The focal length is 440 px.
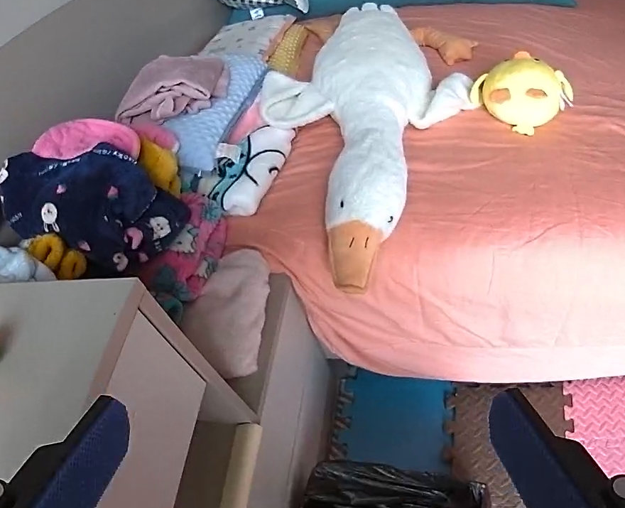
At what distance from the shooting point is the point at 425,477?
2.175 feet

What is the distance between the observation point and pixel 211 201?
76.1 centimetres

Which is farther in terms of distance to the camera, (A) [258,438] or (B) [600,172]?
(B) [600,172]

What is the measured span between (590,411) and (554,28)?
117.6 centimetres

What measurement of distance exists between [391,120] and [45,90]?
2.403 feet

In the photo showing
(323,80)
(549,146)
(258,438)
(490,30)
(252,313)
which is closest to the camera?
(258,438)

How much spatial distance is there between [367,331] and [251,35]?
1.057 meters

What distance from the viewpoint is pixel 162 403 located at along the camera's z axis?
0.395 metres

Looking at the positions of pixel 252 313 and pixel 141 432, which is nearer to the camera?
pixel 141 432

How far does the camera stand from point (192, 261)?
2.241 ft

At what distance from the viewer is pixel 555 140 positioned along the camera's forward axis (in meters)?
0.785

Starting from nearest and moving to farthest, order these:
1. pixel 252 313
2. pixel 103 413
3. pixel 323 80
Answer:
pixel 103 413, pixel 252 313, pixel 323 80

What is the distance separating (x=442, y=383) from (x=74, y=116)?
1076mm

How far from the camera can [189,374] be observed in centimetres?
44.8

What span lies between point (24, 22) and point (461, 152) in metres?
0.967

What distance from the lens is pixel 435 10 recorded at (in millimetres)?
1404

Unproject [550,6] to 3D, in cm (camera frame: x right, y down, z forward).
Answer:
(91.7, -96.5, 130.2)

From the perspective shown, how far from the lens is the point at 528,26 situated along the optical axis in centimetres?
118.8

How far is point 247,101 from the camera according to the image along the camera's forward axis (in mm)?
940

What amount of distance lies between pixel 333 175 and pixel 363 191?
0.085 m

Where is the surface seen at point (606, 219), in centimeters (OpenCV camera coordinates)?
(51.1, -6.5, 63.3)

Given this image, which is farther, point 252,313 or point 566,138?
point 566,138

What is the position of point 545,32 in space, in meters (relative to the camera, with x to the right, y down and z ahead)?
(0.759, -0.733, 1.147)
